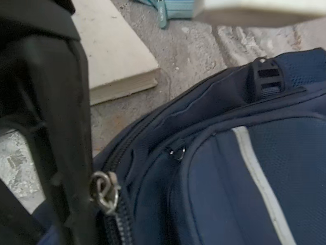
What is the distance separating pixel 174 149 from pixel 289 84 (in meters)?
0.122

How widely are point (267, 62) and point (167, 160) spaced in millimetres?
121

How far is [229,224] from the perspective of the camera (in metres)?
0.132

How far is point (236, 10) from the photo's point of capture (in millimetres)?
68

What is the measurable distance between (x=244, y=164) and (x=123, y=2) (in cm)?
29.1

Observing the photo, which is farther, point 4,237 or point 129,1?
point 129,1

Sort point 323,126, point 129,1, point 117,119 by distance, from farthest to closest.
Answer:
point 129,1, point 117,119, point 323,126

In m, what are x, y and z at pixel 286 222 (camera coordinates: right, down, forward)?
(0.065, 0.050, 0.140)

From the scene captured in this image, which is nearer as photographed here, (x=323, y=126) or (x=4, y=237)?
(x=4, y=237)

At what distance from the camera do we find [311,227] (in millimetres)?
141

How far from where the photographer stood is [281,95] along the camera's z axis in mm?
204

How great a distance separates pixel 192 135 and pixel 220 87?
0.045 m

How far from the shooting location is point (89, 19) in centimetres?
31.1

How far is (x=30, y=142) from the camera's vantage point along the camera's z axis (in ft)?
0.217

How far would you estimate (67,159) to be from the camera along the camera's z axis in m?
0.071

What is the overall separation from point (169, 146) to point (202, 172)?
2.4cm

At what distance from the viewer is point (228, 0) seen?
6.5 centimetres

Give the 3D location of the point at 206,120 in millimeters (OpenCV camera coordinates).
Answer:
(27, 0, 174)

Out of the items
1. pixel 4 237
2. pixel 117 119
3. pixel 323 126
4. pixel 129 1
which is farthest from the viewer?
pixel 129 1

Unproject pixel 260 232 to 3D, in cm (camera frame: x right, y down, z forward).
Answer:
(4.9, 5.3, 13.5)

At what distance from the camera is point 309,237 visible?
138 millimetres

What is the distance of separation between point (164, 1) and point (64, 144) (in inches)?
12.55

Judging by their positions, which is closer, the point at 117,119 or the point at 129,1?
the point at 117,119
